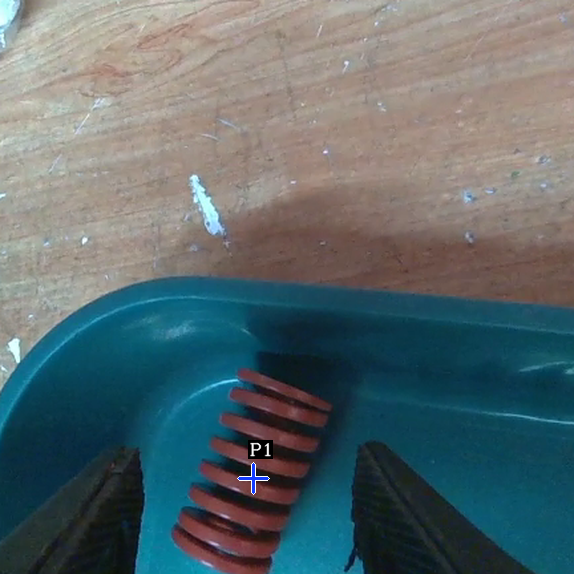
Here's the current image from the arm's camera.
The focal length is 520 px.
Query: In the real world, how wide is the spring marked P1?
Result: 25 mm.
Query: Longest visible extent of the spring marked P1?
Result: 51 mm.
